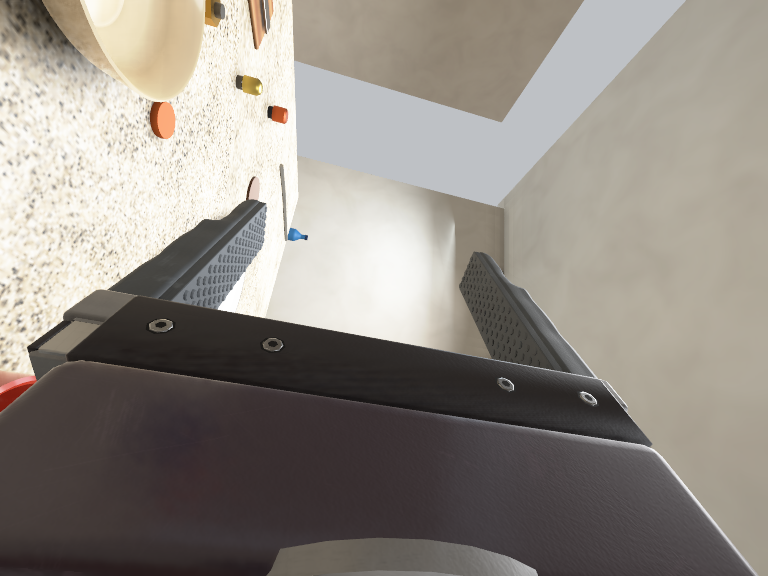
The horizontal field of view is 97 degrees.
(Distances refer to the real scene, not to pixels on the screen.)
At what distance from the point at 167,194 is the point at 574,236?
2722 millimetres

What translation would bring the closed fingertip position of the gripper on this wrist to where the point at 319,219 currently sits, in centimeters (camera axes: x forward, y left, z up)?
(305.9, 60.8, 63.2)

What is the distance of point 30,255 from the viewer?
266 millimetres

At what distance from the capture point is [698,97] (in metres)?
1.807

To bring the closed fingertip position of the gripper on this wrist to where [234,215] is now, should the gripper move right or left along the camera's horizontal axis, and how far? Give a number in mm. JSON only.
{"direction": "left", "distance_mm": 56}

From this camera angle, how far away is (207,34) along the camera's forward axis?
46.4cm

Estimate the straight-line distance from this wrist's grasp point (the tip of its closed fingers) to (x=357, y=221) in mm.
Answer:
3213

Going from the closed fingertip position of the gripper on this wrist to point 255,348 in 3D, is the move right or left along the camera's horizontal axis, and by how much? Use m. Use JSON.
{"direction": "left", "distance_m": 0.017}

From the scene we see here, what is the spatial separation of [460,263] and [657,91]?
1875 millimetres

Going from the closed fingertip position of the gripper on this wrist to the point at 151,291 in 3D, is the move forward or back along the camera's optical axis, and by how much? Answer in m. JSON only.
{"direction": "back", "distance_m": 0.096}

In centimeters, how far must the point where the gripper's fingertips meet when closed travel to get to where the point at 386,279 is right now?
299.6

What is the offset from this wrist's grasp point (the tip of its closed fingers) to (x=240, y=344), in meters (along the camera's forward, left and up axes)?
(-0.119, 0.020, -0.032)

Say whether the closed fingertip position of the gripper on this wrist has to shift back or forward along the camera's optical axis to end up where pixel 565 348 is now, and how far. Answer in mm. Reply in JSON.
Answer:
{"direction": "back", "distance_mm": 67}

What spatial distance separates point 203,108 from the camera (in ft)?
1.628

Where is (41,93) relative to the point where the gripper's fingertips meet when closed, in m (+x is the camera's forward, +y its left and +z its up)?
(0.064, 0.242, 0.120)

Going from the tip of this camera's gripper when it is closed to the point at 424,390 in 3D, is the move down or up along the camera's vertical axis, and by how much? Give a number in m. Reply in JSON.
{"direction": "down", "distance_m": 0.042}

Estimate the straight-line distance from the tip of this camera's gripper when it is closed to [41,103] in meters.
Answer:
0.277

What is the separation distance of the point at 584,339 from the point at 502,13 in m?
3.169

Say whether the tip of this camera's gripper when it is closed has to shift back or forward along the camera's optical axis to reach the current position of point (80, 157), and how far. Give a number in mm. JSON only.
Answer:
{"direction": "forward", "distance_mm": 110}

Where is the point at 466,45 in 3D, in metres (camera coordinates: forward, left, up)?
(3.591, -0.872, 2.563)
